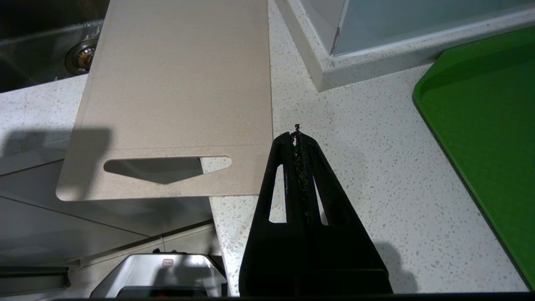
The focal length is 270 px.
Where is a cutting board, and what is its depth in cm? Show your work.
Pixel: (175, 105)
Edges: (81, 100), (270, 100)
Apparent size = 270 - 81 = 189 px
True size ≈ 25.1 cm
Depth = focal length × true size / apparent size = 270 × 25.1 / 189 = 35.9 cm
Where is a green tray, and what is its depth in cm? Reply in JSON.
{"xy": [474, 91], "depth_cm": 34.4}
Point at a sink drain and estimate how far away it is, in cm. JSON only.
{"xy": [78, 57], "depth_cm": 71.4}
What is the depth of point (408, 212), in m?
0.284
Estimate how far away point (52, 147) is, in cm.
33.6
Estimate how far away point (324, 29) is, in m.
0.319
